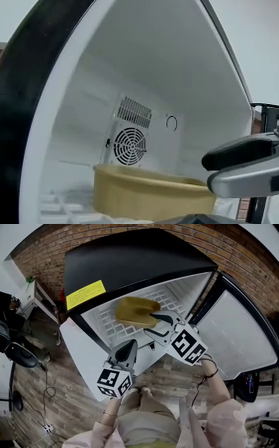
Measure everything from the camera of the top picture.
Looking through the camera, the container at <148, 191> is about 142 mm away.
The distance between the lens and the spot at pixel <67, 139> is 256 mm.
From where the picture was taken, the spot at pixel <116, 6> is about 167 mm away.
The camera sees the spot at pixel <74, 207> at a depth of 150 mm.
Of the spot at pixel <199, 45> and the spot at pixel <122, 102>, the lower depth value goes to the spot at pixel <199, 45>.
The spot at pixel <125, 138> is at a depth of 315 mm.
